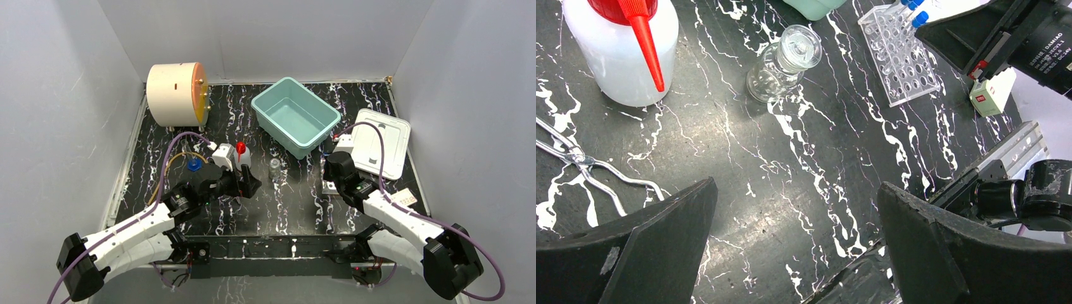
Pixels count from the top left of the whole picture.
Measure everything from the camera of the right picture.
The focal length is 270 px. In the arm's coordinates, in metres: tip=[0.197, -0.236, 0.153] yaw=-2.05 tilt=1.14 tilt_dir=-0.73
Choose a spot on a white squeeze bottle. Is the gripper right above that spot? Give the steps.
White squeeze bottle: at (621, 53)
Spot straight below the gripper: (729, 197)
Error right in the picture ≈ -0.092 m
Error up in the picture ≈ 0.076 m
Picture right, in the arm's axes = (cos(yaw), sin(yaw)) = (cos(-2.05), sin(-2.05)) = (-0.461, -0.887)
Picture up, in the arm's axes = (-sin(yaw), cos(yaw)) = (0.887, -0.461)
Move = error right * picture right + error up * picture up = -0.092 * (-0.461, -0.887) + 0.076 * (0.887, -0.461) = (0.110, 0.047) m
New position = tip + move = (0.197, -0.236) + (0.110, 0.047) = (0.307, -0.189) m
Length of the move = sqrt(0.110^2 + 0.047^2) = 0.120 m
Lined up (within 0.02 m)? 0.120 >= 0.02, so no
